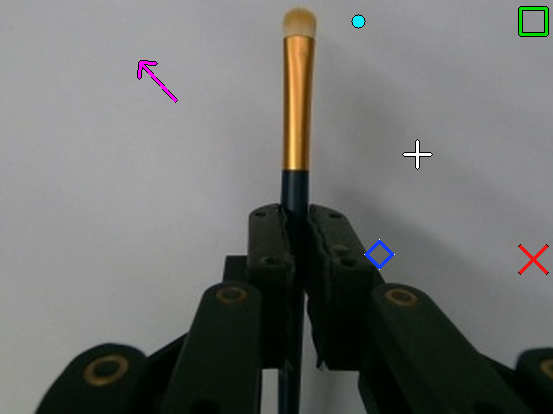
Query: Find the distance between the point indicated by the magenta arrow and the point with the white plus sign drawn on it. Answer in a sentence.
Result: The point with the white plus sign drawn on it lies at a distance from the point indicated by the magenta arrow of about 114 mm.
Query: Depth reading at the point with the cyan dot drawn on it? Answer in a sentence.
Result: The camera is separated from the point with the cyan dot drawn on it by 141 mm.
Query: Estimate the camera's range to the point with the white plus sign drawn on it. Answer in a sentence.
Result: In camera coordinates, the point with the white plus sign drawn on it has a depth of 133 mm.
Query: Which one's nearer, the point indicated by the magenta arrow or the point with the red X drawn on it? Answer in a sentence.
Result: Of the point indicated by the magenta arrow and the point with the red X drawn on it, nearest the camera position is the point with the red X drawn on it.
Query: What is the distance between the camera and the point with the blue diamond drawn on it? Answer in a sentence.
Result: From where the picture was taken, the point with the blue diamond drawn on it is about 131 mm away.
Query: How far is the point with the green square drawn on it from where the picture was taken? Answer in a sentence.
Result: The range from the camera to the point with the green square drawn on it is 133 mm.
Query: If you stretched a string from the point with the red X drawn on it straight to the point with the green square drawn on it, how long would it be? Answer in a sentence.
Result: The 3D distance between the point with the red X drawn on it and the point with the green square drawn on it comes to 81 mm.
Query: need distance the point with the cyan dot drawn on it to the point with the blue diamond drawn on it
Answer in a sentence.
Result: Between the point with the cyan dot drawn on it and the point with the blue diamond drawn on it, the distance is 86 mm.
